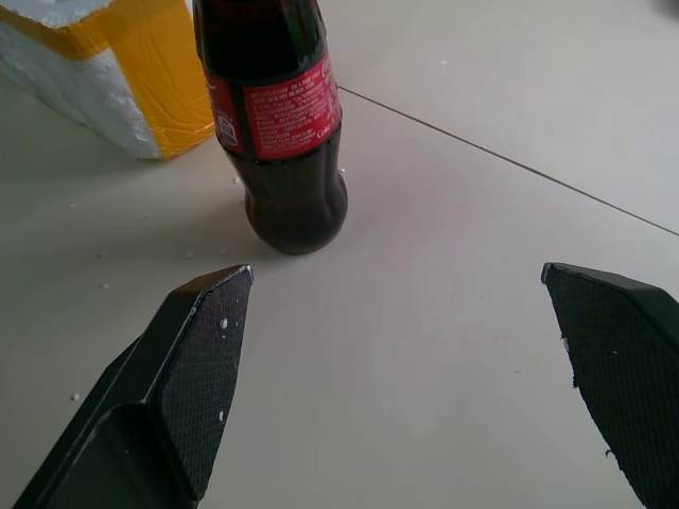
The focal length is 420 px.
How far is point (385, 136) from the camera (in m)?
0.279
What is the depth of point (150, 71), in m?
0.219
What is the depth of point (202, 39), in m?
0.144
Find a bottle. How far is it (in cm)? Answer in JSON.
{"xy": [262, 50], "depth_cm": 14.1}
